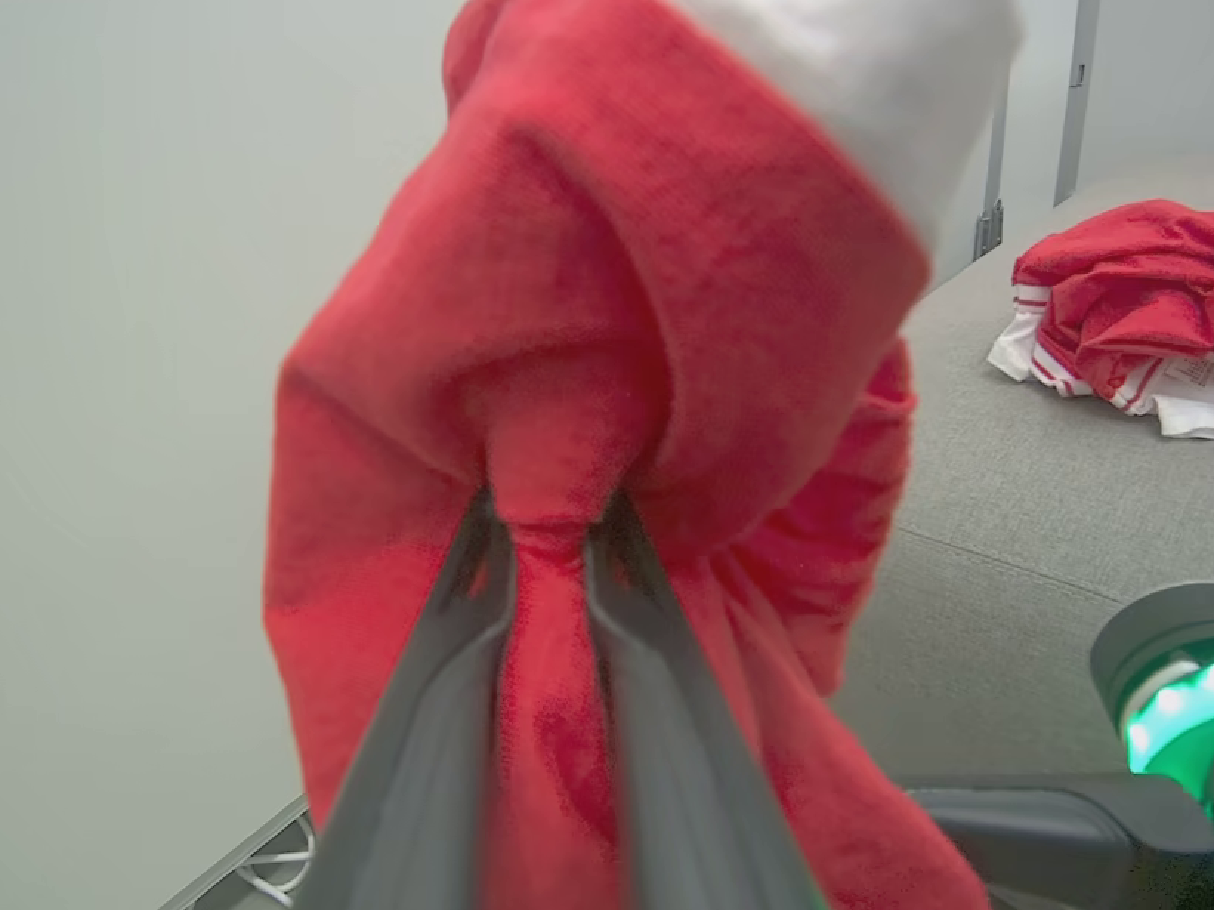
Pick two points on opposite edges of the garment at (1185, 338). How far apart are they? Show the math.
Real size ~ 13.4 cm
Opposite edges: (1175, 436), (1200, 212)
Size in the image = sqrt((1200 - 1175)**2 + (436 - 212)**2) = 225 px
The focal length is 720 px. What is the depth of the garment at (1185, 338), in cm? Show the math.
Distance from the camera = focal length * real size / size in the image = 720 * 13.4 / 225 = 42.9 cm
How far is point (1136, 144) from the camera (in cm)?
125.6
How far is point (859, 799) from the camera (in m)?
0.096
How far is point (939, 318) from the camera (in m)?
0.641
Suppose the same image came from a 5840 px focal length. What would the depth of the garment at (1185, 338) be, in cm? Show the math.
Distance from the camera = focal length * real size / size in the image = 5840 * 13.4 / 225 = 347.8 cm
